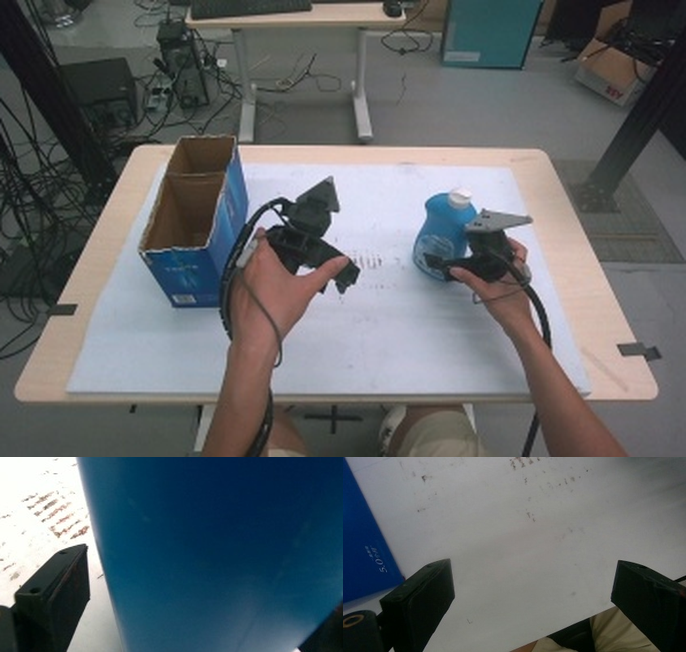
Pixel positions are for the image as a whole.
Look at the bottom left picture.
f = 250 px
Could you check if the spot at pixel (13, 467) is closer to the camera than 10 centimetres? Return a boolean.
false
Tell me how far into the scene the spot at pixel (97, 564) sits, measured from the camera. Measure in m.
approx. 0.168 metres
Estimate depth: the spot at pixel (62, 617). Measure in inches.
approx. 2.9 inches
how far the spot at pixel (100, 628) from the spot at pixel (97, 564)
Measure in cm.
approx. 4.5 centimetres
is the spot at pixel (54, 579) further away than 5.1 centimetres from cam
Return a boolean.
true
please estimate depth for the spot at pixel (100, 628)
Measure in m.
approx. 0.142 metres
